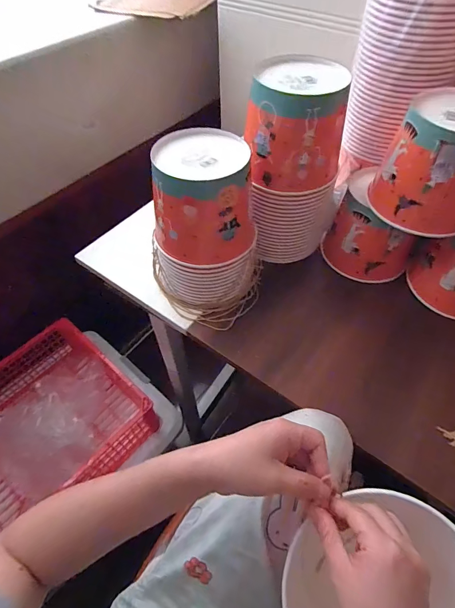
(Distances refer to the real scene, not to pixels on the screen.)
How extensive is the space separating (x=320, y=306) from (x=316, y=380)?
146mm

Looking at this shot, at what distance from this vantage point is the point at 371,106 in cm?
56.0

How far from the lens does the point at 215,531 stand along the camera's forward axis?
1.295 ft

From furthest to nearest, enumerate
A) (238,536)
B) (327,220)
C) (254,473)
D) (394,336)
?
1. (327,220)
2. (394,336)
3. (238,536)
4. (254,473)

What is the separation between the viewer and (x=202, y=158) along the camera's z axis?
469 millimetres

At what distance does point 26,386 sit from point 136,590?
705 millimetres

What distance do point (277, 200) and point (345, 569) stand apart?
0.468 metres

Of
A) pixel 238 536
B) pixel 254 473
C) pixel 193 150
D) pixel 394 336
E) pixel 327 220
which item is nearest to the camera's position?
pixel 254 473

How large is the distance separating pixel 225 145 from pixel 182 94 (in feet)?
2.289

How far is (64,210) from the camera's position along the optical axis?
932 millimetres

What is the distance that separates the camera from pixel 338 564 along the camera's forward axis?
0.257 m

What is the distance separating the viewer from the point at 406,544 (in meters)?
0.255

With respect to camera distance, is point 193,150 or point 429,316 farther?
point 429,316

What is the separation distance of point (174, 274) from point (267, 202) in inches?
7.39

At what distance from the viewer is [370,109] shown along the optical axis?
566 mm

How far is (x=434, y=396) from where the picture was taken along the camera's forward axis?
497 millimetres

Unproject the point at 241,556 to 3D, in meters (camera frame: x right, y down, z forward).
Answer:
(0.015, 0.276, 0.377)

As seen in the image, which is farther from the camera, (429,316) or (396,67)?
(429,316)

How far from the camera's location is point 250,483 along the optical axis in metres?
0.291

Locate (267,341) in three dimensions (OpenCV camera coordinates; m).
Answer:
(0.066, 0.061, 0.565)

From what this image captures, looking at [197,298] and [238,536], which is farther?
[197,298]

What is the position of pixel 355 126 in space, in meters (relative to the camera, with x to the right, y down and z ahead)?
(0.226, -0.313, 0.607)

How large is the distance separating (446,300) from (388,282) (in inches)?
3.69
